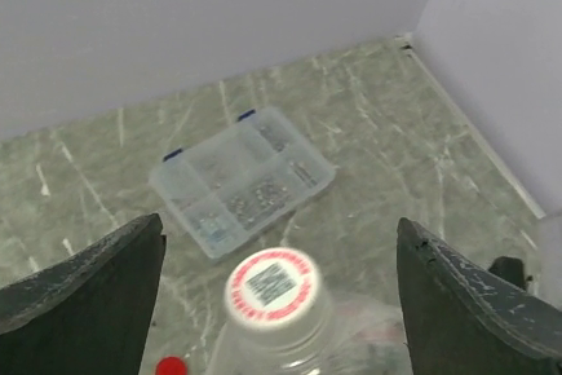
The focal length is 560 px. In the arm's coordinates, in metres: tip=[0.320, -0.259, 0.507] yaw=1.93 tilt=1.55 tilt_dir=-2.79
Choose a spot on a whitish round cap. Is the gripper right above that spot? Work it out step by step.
Whitish round cap: pixel (278, 305)
Where the gripper would land: (261, 271)
Offset right in the image ≈ 0.005 m
Offset up in the image ≈ -0.012 m
Image right, in the arm's axes = (cos(yaw), sin(yaw)) = (cos(1.93), sin(1.93)) = (-0.352, 0.936)
Image up, in the arm's axes = (-sin(yaw), cos(yaw)) = (-0.936, -0.352)
Move = offset right · image right + offset up · image up = 0.005 · (-0.352, 0.936) + (-0.012) · (-0.936, -0.352) = (0.009, 0.009) m
Target = tip + move = (0.320, -0.259) + (0.009, 0.009) = (0.329, -0.250) m
Distance to move = √(0.009² + 0.009²) = 0.013 m
Lined up (within 0.02 m)? 0.013 < 0.02, so yes
